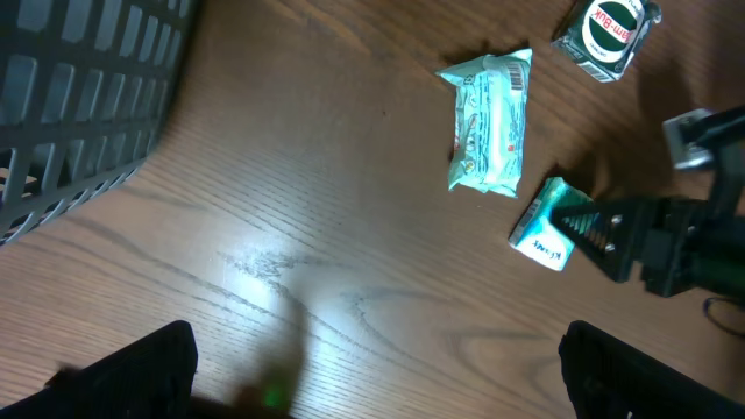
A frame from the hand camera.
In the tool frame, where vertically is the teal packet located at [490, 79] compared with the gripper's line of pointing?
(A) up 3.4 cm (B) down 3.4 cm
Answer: (A) up 3.4 cm
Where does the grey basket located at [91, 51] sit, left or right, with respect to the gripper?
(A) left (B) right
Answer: (A) left
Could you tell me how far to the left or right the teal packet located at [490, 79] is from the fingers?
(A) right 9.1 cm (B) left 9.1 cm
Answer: (A) right 9.1 cm
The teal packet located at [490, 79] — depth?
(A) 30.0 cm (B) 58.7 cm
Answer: (A) 30.0 cm
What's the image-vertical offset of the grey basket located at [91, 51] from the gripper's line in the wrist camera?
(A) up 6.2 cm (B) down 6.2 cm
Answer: (A) up 6.2 cm
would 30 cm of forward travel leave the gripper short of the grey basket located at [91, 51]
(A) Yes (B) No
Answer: (B) No
